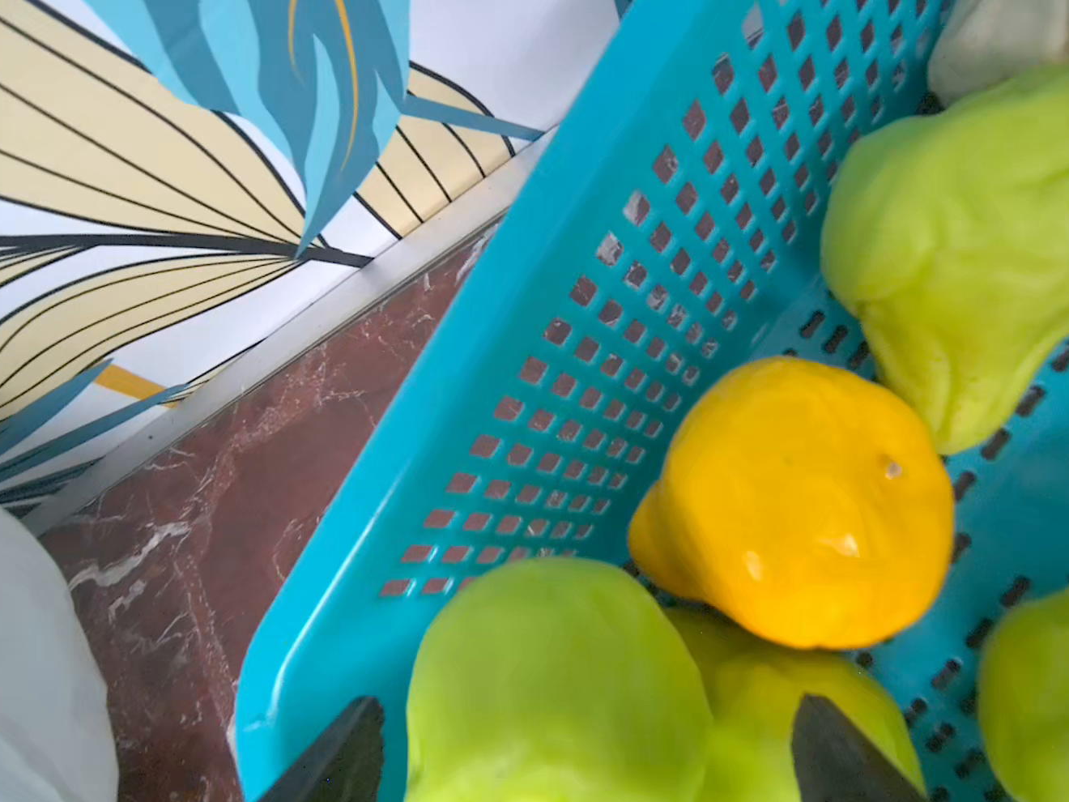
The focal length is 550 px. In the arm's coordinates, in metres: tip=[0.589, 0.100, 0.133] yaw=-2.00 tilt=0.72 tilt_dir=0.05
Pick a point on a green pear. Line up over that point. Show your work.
Green pear: pixel (552, 734)
Where the gripper would land: (604, 710)
Error right in the image ≈ -0.008 m
Error up in the image ≈ -0.002 m
Image right, in the arm's axes = (cos(yaw), sin(yaw)) = (cos(-2.00), sin(-2.00)) = (-0.416, -0.909)
Image up, in the arm's axes = (-sin(yaw), cos(yaw)) = (0.909, -0.416)
Move = error right × image right + error up × image up = -0.008 × (-0.416, -0.909) + (-0.002) × (0.909, -0.416) = (0.002, 0.008) m
New position = tip + move = (0.589, 0.100) + (0.002, 0.008) = (0.591, 0.108) m
Distance to move = √(0.002² + 0.008²) = 0.008 m
Lined up already (within 0.02 m)? 0.008 < 0.02, so yes
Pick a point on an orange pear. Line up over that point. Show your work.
Orange pear: pixel (796, 507)
Where the gripper would land: (604, 710)
Error right in the image ≈ 0.034 m
Error up in the image ≈ 0.036 m
Image right, in the arm's axes = (cos(yaw), sin(yaw)) = (cos(-2.00), sin(-2.00)) = (-0.416, -0.909)
Image up, in the arm's axes = (-sin(yaw), cos(yaw)) = (0.909, -0.416)
Move = error right × image right + error up × image up = 0.034 × (-0.416, -0.909) + 0.036 × (0.909, -0.416) = (0.019, -0.046) m
New position = tip + move = (0.589, 0.100) + (0.019, -0.046) = (0.608, 0.054) m
Distance to move = √(0.019² + (-0.046)²) = 0.050 m
Lined up already (within 0.02 m)? 0.050 ≥ 0.02, so no
